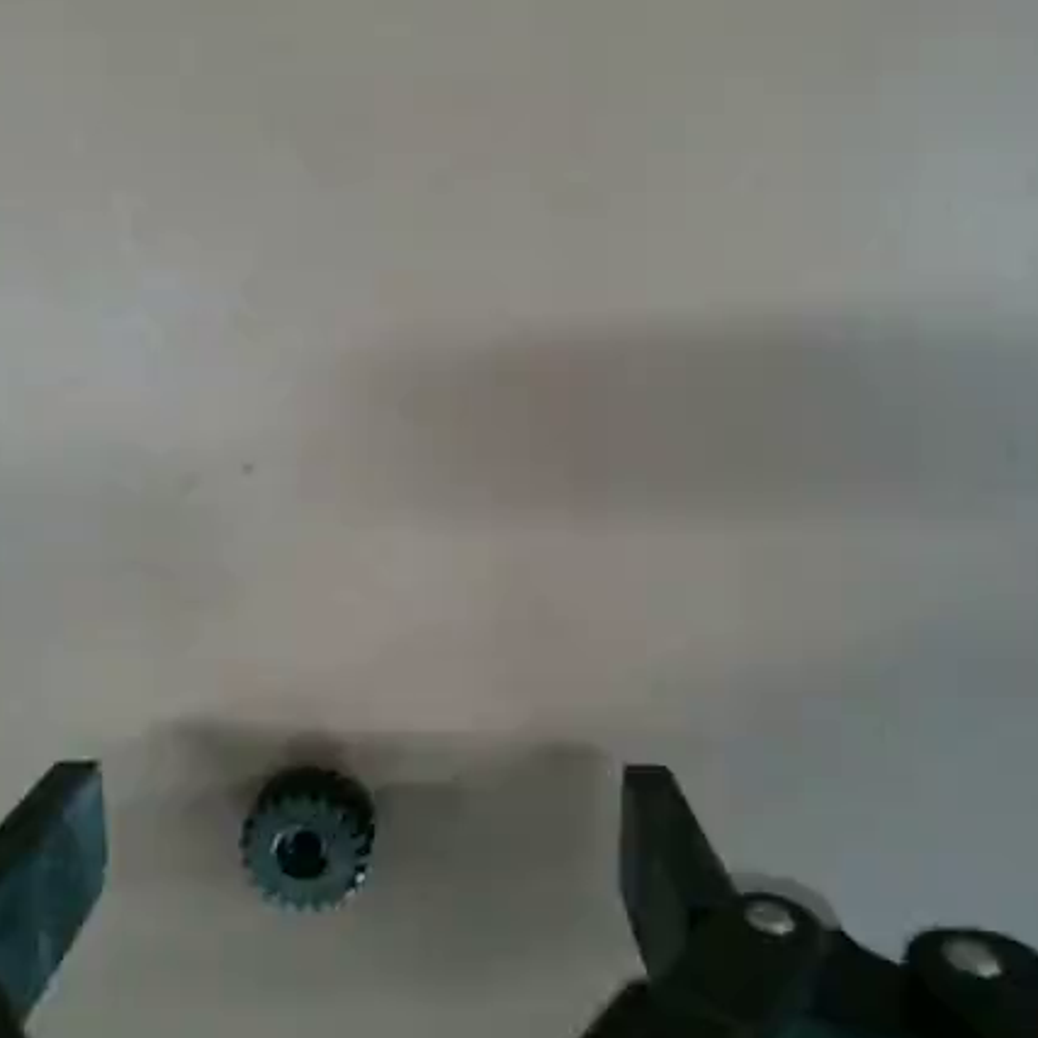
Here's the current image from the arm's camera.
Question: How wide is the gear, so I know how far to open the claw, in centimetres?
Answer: 2.2

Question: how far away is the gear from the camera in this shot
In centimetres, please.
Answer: 15.8

